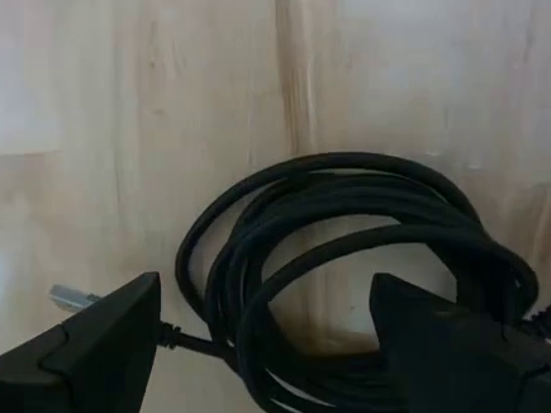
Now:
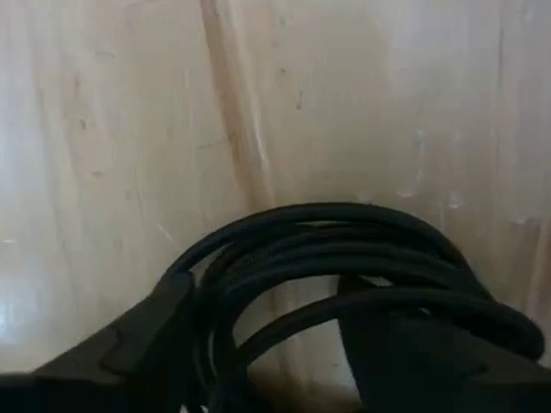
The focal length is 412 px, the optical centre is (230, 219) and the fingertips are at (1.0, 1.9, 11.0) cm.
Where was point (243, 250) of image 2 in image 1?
[282, 191]
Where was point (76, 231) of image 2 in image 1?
[131, 164]
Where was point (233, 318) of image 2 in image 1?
[264, 255]
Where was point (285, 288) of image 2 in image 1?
[317, 224]
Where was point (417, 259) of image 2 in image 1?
[432, 206]
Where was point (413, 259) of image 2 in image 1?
[429, 206]
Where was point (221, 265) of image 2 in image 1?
[260, 203]
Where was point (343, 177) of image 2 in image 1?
[380, 134]
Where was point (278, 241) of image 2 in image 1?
[314, 185]
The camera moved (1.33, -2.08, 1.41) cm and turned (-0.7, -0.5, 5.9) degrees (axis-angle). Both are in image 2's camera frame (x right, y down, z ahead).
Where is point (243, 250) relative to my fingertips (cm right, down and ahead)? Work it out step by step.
Same point in image 1: (282, 191)
Lens distortion: small
Corrected for the turn = (282, 191) rotated by (0.7, 0.5, -5.9) degrees = (282, 181)
Shift in y = 181 - 250 = -69 px
Pixels from centre = 181 - 219 = -38 px
Depth = (focal length · move down - pixels from centre · move ahead) / shift = (412 · (-2.08) - (-38) · 1.41) / (-69) = (-856.96 - (-53.58)) / (-69) = -803.38 / (-69) = 11.6 cm
Right of the camera = (x - centre x) · depth / focal length = (243 - 230) · 11.6 / 412 = 0.4 cm
Down from the camera = (y - centre y) · depth / focal length = (250 - 219) · 11.6 / 412 = 0.9 cm
Offset = (right, down, depth) - fingertips = (0.4, 0.9, 11.6) - (1.0, 1.9, 11.0) = (-0.6, -1.0, 0.6) cm
Between the fingers? maybe
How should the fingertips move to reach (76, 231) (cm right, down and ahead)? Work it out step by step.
Same point in image 1: (131, 164)
Lens distortion: small
Corrected for the turn = (131, 164) rotated by (0.7, 0.5, -5.9) degrees = (129, 169)
Shift in y = 169 - 231 = -62 px
Pixels from centre = 169 - 219 = -50 px
Depth = (focal length · move down - pixels from centre · move ahead) / shift = (412 · (-2.08) - (-50) · 1.41) / (-62) = (-856.96 - (-70.5)) / (-62) = -786.46 / (-62) = 12.7 cm
Right of the camera = (x - centre x) · depth / focal length = (76 - 230) · 12.7 / 412 = -4.7 cm
Down from the camera = (y - centre y) · depth / focal length = (231 - 219) · 12.7 / 412 = 0.4 cm
Offset = (right, down, depth) - fingertips = (-4.7, 0.4, 12.7) - (1.0, 1.9, 11.0) = (-5.7, -1.5, 1.7) cm
Between the fingers? no
